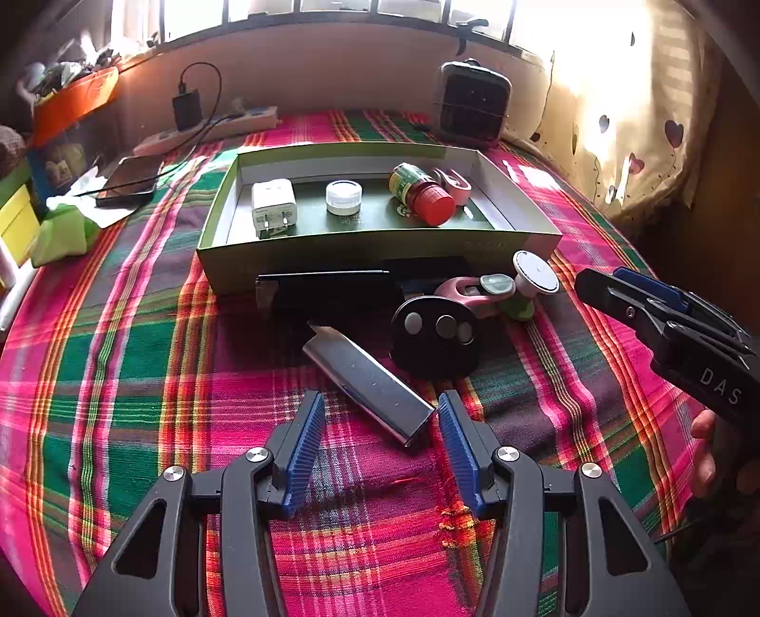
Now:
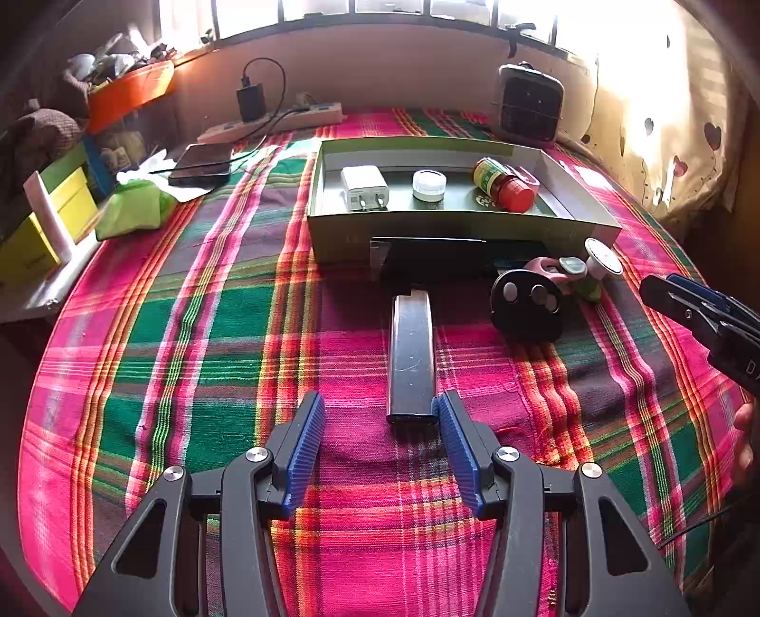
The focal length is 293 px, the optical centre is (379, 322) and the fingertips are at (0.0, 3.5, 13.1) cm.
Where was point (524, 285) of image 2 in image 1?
[431, 314]
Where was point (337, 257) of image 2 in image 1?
[236, 287]
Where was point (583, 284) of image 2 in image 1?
[512, 303]
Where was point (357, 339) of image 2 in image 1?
[248, 381]
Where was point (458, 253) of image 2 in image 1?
[356, 283]
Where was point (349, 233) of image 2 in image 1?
[242, 264]
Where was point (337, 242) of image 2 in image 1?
[231, 274]
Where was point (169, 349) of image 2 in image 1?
[88, 388]
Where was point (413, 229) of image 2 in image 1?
[309, 257]
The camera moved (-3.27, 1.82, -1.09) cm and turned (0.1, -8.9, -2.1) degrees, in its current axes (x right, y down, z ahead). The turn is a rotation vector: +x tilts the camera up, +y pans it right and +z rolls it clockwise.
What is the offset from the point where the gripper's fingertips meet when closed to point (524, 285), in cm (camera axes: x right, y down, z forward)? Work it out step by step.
Same point in image 1: (431, 314)
Lens distortion: too large to triangulate
Depth by eye: about 14.5 cm
Right of the camera: about 7.9 cm
Down from the camera: about -2.0 cm
From the fingertips = (right, down, depth) - fingertips = (7.9, -2.0, 14.5) - (0.0, 3.5, 13.1) = (7.9, -5.5, 1.4) cm
Between the fingers? no
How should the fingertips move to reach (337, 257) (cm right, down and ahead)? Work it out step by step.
Same point in image 1: (236, 287)
Lens distortion: too large to triangulate
Depth by eye: about 17.7 cm
Right of the camera: about -2.6 cm
Down from the camera: about -4.1 cm
From the fingertips = (right, down, depth) - fingertips = (-2.6, -4.1, 17.7) - (0.0, 3.5, 13.1) = (-2.6, -7.6, 4.6) cm
Between the fingers? no
